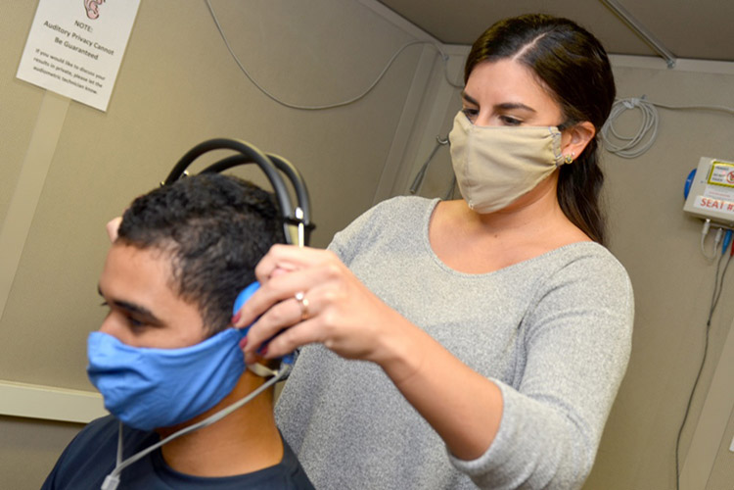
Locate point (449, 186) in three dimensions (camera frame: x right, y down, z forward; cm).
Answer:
(32, -22, 282)

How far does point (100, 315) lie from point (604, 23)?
175 centimetres

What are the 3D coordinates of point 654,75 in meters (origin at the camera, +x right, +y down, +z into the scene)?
(0.92, -0.54, 2.35)

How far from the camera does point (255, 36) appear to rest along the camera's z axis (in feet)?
7.68

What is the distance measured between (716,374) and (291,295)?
69.6 inches

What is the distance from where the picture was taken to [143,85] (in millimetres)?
2133

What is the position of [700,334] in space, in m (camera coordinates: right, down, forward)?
(0.97, 0.26, 2.13)

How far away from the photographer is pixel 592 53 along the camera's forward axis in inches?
50.7

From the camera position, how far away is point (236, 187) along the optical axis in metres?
1.07

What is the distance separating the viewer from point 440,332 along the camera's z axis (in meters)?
1.23

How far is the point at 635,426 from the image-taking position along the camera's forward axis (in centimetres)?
220

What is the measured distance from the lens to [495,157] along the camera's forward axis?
4.15 ft

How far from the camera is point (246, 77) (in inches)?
92.7

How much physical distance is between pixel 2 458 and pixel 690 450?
199 centimetres

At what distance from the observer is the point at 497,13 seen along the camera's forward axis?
234 cm

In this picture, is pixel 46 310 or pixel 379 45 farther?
pixel 379 45

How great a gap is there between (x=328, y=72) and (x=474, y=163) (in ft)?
4.57

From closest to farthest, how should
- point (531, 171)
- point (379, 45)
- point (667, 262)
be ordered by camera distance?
point (531, 171)
point (667, 262)
point (379, 45)

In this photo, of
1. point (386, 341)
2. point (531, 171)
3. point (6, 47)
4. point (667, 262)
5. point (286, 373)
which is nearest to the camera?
point (386, 341)

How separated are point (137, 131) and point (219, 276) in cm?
129

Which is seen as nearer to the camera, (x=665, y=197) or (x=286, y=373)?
(x=286, y=373)

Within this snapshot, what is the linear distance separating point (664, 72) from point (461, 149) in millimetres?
1339

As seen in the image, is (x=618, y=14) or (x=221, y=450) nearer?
(x=221, y=450)
